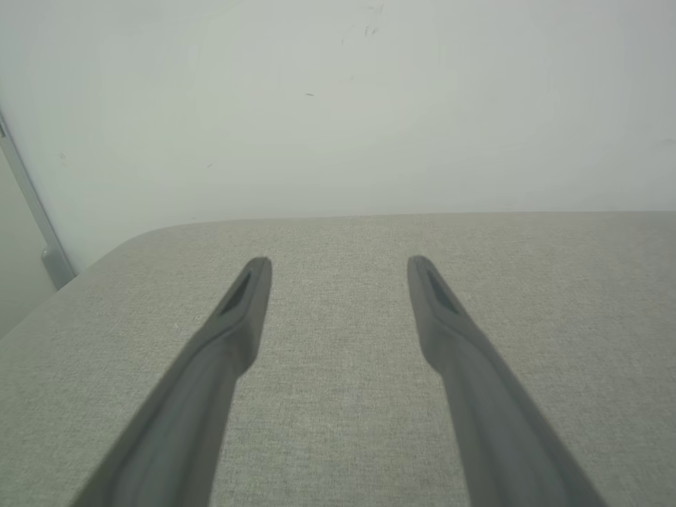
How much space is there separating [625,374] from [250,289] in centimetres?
27.9

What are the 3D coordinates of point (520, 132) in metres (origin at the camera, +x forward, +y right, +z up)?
(0.595, 0.329, 0.218)

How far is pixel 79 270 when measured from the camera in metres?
0.849

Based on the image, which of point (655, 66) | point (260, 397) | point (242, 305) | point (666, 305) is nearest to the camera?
point (242, 305)

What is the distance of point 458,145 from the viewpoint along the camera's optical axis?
0.615 metres

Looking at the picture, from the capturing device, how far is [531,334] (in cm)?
27.2

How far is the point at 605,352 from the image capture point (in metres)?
0.250

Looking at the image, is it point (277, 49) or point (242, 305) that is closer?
point (242, 305)

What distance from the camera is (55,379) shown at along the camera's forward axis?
0.925 ft

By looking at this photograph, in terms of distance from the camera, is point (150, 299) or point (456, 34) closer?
point (150, 299)

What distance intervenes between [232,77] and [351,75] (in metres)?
0.209

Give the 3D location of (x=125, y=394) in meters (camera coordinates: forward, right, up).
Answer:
(0.260, -0.156, -0.104)

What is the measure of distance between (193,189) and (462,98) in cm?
54.5

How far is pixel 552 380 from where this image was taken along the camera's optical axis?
23.6 cm

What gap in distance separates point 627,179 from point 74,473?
0.871 metres

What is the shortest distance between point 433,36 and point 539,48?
174 millimetres

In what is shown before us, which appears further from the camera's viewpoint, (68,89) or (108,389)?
(68,89)

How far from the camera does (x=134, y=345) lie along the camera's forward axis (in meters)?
0.303

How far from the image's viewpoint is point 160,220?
756mm

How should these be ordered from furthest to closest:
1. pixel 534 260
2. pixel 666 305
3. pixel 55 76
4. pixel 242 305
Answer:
pixel 55 76
pixel 534 260
pixel 666 305
pixel 242 305

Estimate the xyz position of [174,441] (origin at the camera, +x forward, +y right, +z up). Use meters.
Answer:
(0.063, -0.029, -0.034)

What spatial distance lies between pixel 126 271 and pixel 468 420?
460mm

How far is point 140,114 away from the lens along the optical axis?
0.640m
